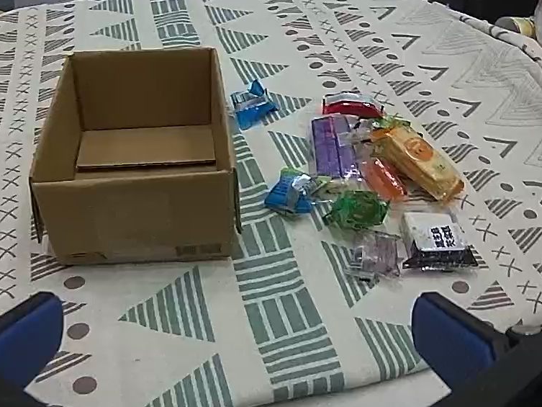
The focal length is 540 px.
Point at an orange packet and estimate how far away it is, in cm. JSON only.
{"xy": [415, 160], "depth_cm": 50.9}
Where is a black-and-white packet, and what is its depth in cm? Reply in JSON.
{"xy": [432, 242], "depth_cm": 44.4}
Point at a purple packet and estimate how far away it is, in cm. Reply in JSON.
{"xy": [333, 145], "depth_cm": 54.4}
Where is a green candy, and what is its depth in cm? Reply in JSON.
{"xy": [355, 209], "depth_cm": 45.7}
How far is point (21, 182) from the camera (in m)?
0.512
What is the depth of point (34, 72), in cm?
68.3
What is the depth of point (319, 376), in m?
0.367
